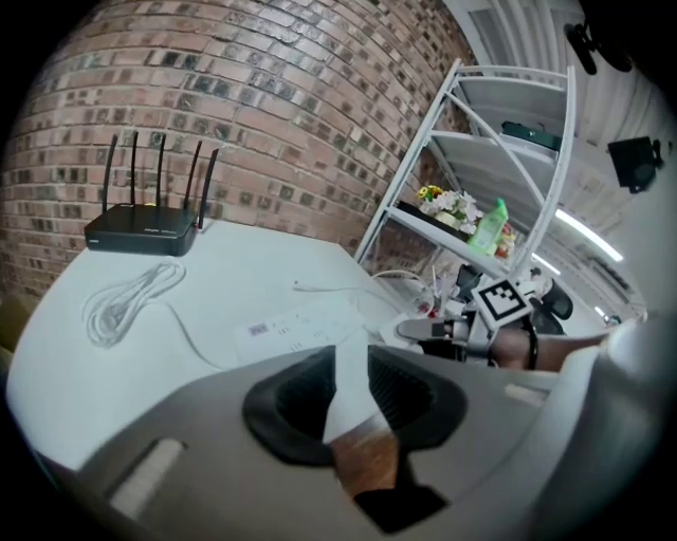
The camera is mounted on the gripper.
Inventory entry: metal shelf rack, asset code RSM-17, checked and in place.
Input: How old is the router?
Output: The photo can't show how old the router is.
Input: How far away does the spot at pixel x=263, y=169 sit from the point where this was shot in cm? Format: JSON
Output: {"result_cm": 42.2}
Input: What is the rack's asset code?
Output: The rack's asset code is RSM-17.
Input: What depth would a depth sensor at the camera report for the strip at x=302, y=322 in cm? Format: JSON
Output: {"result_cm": 23.6}
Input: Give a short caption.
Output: Gripper's view of a tabletop by a brick wall
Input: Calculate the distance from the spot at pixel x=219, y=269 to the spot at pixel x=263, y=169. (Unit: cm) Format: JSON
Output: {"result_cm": 35.1}
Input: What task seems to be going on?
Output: Someone seems to be using grippers to handle a white cable and a power strip on a table with a router.
